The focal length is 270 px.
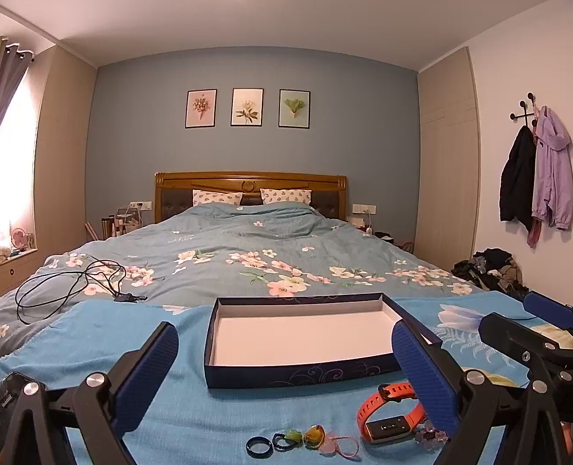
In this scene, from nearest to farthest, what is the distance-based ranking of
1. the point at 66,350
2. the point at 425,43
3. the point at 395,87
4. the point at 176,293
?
1. the point at 66,350
2. the point at 176,293
3. the point at 425,43
4. the point at 395,87

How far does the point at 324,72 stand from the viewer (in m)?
2.336

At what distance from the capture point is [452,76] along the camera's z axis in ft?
6.002

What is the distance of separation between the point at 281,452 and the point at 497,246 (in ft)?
6.721

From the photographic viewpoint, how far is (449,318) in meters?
0.403

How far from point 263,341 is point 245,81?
8.387 ft

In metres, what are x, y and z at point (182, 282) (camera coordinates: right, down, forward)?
(-0.280, 0.131, 0.671)

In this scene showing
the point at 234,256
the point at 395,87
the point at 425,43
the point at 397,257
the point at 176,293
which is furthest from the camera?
the point at 395,87

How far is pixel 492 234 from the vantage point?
1.564 meters

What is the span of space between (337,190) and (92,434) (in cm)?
250.4

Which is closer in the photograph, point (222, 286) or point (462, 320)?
point (462, 320)

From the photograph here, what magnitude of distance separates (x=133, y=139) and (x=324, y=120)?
191.1 centimetres

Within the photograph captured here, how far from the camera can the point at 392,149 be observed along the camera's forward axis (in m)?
2.522

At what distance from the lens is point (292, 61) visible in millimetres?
2290

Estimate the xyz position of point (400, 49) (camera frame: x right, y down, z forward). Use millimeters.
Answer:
(1112, -1824, 1994)

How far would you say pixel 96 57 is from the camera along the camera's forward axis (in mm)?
1807

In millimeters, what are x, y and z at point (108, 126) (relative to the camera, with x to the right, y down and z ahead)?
(-1870, -1150, 2198)

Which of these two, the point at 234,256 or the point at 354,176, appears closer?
the point at 234,256

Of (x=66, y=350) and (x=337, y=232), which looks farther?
(x=337, y=232)

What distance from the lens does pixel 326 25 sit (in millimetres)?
1813

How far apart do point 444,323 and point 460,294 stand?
0.457 meters

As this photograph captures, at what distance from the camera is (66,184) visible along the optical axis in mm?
1930

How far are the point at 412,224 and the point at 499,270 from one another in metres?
1.399
